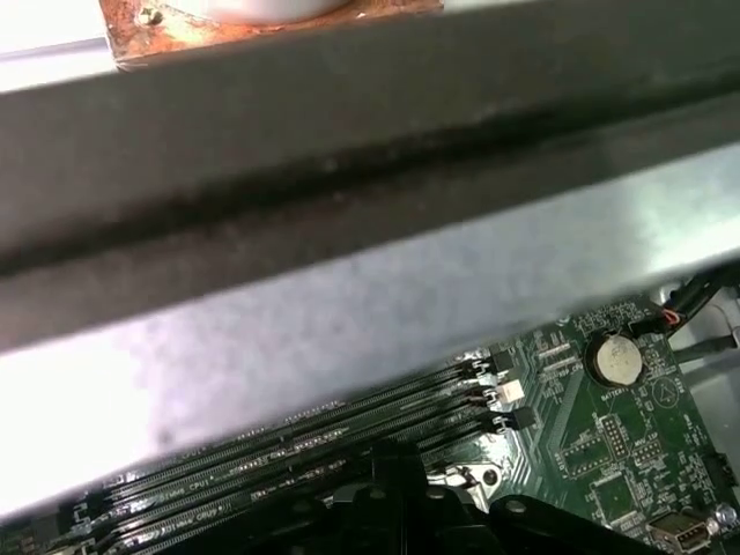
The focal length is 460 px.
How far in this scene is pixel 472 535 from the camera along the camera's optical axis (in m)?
0.083

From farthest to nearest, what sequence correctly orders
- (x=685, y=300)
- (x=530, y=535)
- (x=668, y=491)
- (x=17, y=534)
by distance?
(x=685, y=300), (x=668, y=491), (x=17, y=534), (x=530, y=535)

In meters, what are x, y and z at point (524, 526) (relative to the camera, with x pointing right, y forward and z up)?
(0.032, 0.093, -0.050)

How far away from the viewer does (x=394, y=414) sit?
16.7cm

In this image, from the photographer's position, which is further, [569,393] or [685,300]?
[685,300]

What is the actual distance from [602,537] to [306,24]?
0.225m

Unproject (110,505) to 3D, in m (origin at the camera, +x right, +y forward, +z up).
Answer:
(-0.082, 0.144, -0.071)

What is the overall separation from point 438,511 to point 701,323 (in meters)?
0.189

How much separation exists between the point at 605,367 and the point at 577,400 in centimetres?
1.7

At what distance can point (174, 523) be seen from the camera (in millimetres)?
148

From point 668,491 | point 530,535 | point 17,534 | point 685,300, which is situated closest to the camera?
point 530,535

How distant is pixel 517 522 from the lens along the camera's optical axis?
0.310 feet

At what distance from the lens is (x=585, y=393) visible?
0.182 metres

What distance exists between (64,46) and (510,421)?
243 mm

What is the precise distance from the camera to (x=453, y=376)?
17.6 centimetres

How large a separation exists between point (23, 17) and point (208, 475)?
0.211 m

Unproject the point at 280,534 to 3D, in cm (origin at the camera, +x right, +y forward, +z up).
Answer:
(-1.8, 9.2, -5.1)

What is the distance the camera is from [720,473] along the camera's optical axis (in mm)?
182

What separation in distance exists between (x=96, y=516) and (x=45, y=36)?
0.651ft

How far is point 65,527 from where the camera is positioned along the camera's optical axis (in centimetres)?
13.2

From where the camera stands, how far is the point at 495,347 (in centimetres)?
16.5

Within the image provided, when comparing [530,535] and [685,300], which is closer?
[530,535]
